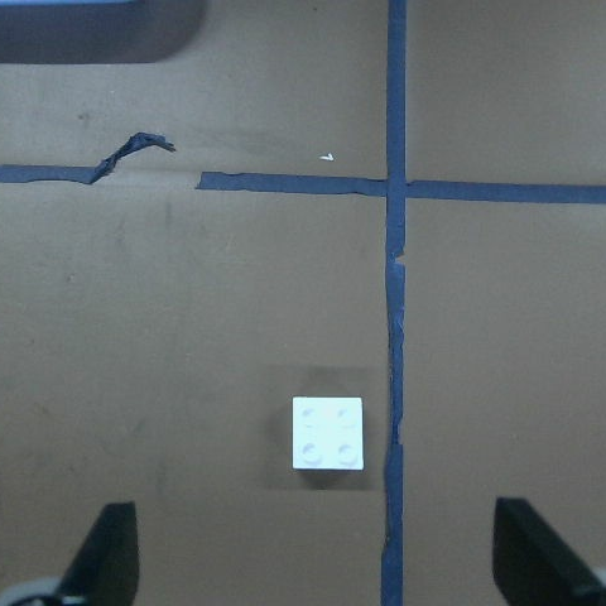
To be in line with the white block, the fingertips should slide 0.5 inches to the right.
Moving straight along its axis, the tool tip reaches the level of the white block after 4.2 inches.
